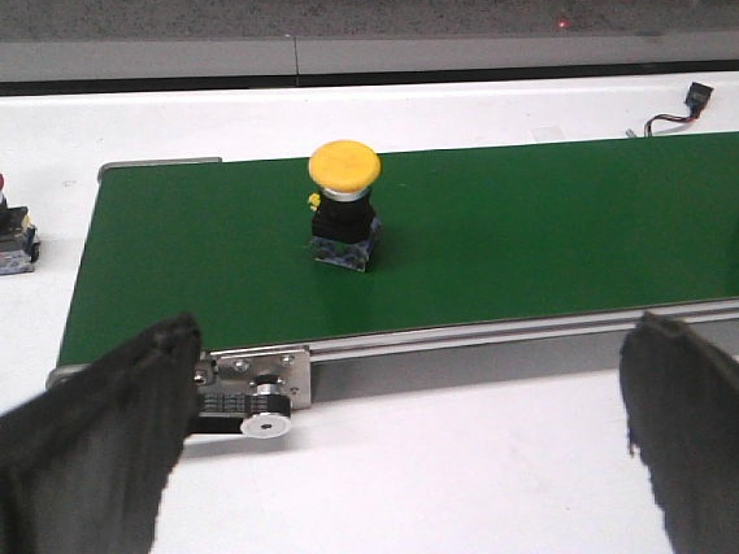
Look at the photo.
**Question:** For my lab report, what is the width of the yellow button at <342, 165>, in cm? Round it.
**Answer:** 4 cm

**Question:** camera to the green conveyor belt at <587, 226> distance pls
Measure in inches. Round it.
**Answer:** 16 in

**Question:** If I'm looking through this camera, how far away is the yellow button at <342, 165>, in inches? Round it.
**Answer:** 13 in

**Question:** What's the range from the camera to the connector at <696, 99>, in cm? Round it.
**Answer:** 63 cm

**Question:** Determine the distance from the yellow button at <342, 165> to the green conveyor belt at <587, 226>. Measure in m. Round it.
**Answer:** 0.17 m

